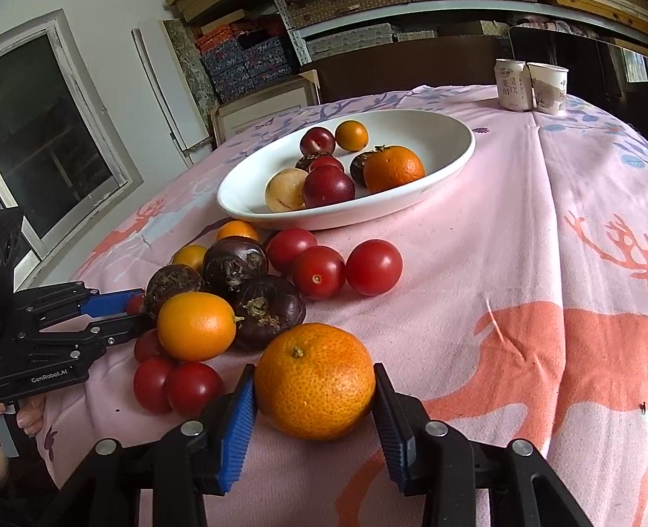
**So how far away from us is the spot at pixel (119, 299) in this picture, in millimeters? Just the number.**
203

**Give me the range from the camera to the spot at pixel (466, 335). Give it in millimeters. Just the number.**
124

**depth of the spot at pixel (456, 204)
Give it in millimeters. Just the number.**
213

**need distance the spot at pixel (390, 193) to the spot at pixel (190, 343)
Give it in millimeters. Just the number.**
141

**How far is the spot at pixel (130, 165) from where the picture was taken, in millimeters? Just the number.**
1196

